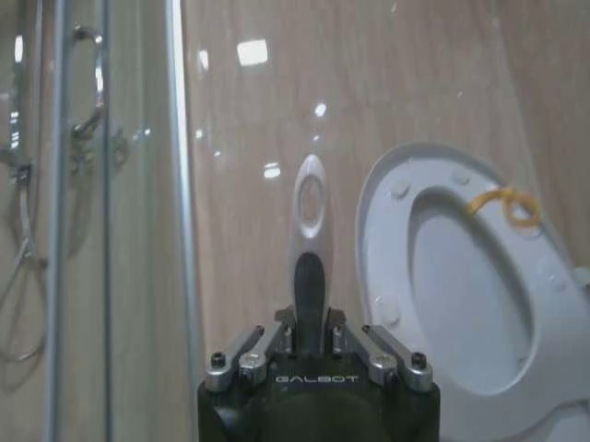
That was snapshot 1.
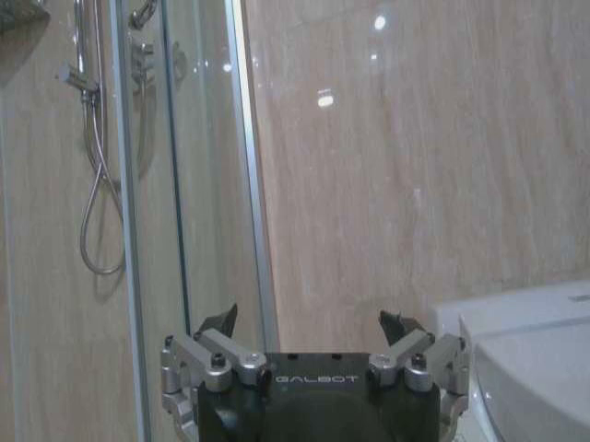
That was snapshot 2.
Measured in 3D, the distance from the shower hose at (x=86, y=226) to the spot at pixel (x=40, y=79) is 41 cm.
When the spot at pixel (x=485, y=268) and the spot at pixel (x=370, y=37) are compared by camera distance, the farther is the spot at pixel (x=370, y=37).
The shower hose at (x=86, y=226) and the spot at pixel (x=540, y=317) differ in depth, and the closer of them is the spot at pixel (x=540, y=317).
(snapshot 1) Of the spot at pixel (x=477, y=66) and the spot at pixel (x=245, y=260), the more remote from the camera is the spot at pixel (x=477, y=66).
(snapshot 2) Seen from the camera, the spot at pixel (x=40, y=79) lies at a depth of 96 cm.
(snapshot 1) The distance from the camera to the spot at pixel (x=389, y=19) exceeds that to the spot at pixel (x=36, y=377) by 25 cm.
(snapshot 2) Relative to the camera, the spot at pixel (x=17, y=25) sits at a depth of 98 cm.
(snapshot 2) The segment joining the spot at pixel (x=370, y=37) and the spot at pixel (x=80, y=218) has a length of 95 cm.
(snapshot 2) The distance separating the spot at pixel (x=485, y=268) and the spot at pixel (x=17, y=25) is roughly 150 cm.
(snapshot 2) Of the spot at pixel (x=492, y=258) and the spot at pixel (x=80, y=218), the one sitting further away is the spot at pixel (x=80, y=218).
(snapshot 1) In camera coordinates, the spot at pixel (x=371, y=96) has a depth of 99 cm.
